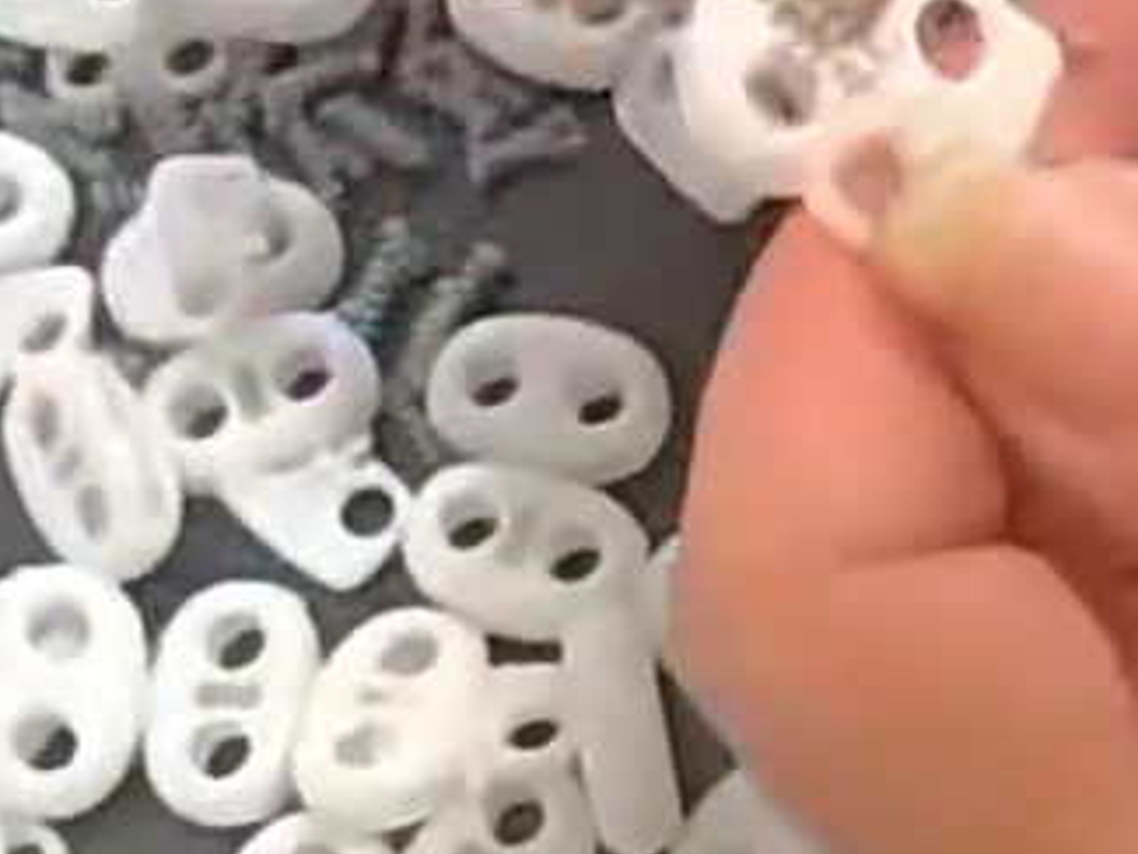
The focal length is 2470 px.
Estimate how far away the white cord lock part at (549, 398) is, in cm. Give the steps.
Edges: (430, 367), (672, 422)
Physical size ≈ 2.3 cm
Size in pixels = √((672 − 430)² + (422 − 367)²) = 248 px
Depth = focal length × physical size / size in pixels = 2470 × 2.3 / 248 = 22.9 cm
